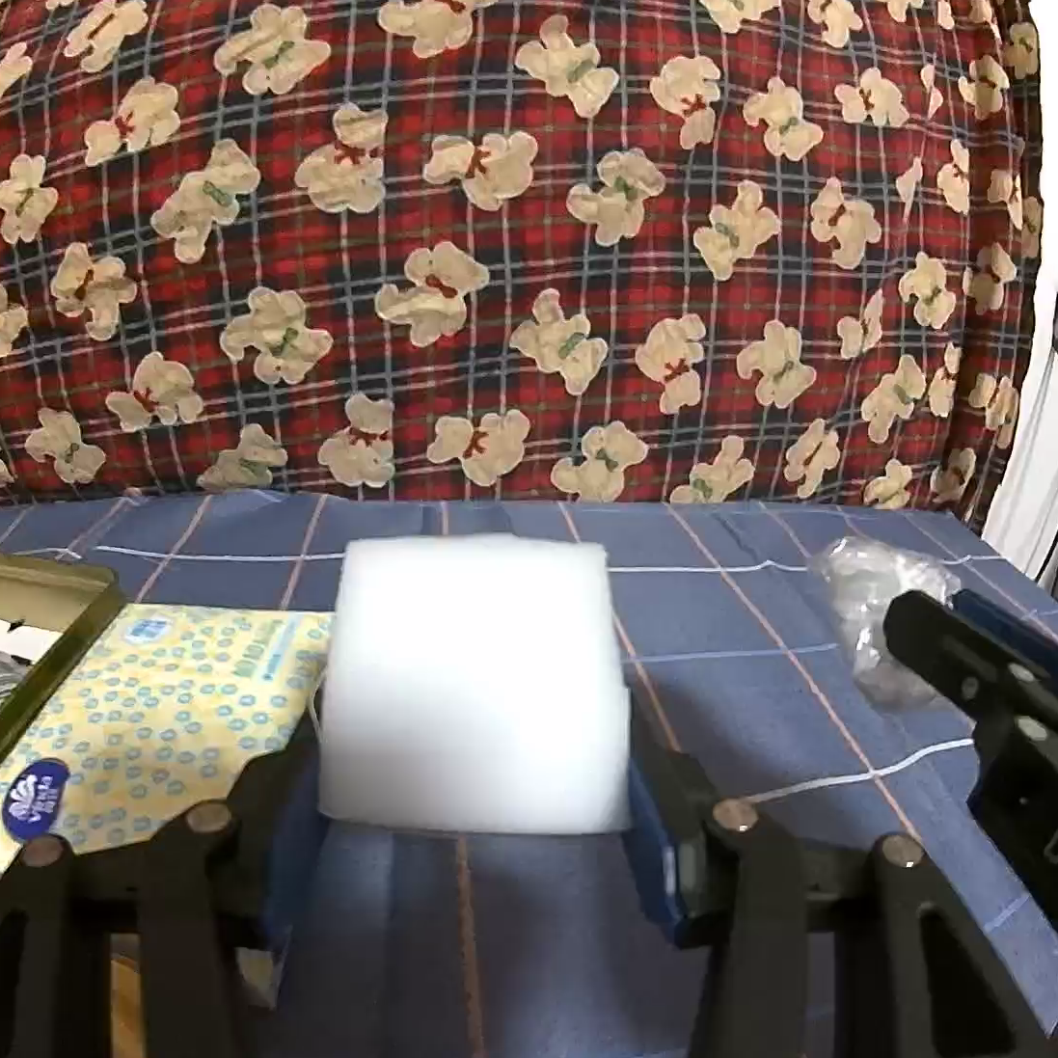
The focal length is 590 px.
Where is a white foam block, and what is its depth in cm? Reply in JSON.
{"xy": [475, 696], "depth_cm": 9.9}
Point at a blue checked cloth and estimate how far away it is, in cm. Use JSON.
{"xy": [486, 992], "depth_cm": 13.1}
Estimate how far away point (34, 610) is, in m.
0.244
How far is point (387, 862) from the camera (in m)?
0.172
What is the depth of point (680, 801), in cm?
8.1
